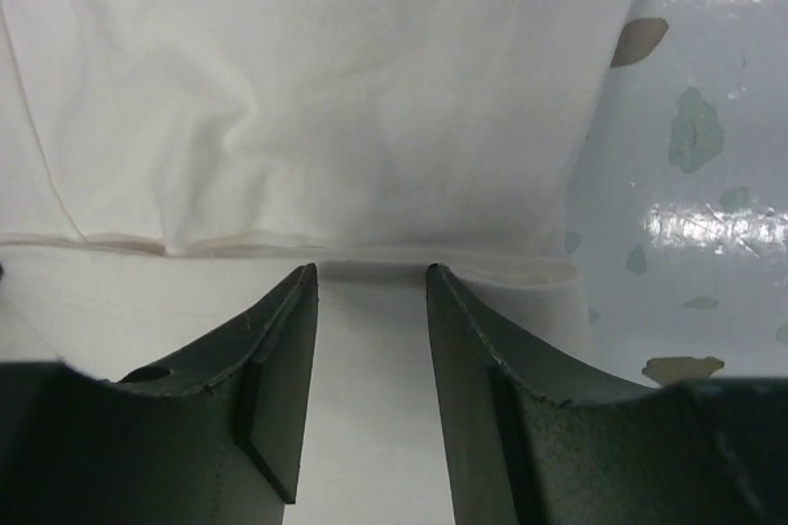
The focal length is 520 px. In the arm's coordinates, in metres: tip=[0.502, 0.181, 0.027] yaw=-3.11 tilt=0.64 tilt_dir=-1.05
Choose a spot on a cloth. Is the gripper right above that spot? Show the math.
Cloth: at (275, 63)
Going straight down, the gripper lands at: (380, 268)
Error right in the image ≈ -0.030 m
Error up in the image ≈ 0.059 m
Image right, in the arm's axes = (cos(yaw), sin(yaw)) = (cos(-3.11), sin(-3.11)) = (-1.000, -0.032)
Image up, in the arm's axes = (-sin(yaw), cos(yaw)) = (0.032, -1.000)
Move = error right × image right + error up × image up = -0.030 × (-1.000, -0.032) + 0.059 × (0.032, -1.000) = (0.032, -0.058) m
Target = tip + move = (0.502, 0.181) + (0.032, -0.058) = (0.534, 0.123) m
Length of the move = √(0.032² + (-0.058)²) = 0.066 m
Lined up (within 0.02 m)? 0.066 ≥ 0.02, so no
